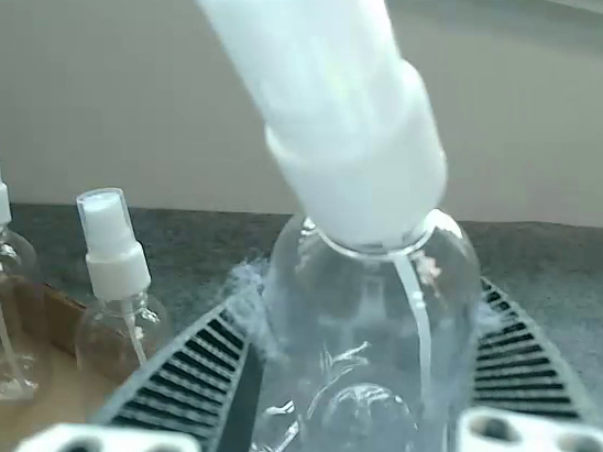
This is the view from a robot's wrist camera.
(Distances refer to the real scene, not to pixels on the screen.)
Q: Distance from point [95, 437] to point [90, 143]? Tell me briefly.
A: Estimated: 38.6 cm.
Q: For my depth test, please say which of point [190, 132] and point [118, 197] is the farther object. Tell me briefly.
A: Point [190, 132].
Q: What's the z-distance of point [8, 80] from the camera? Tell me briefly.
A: About 37.7 cm from the camera.
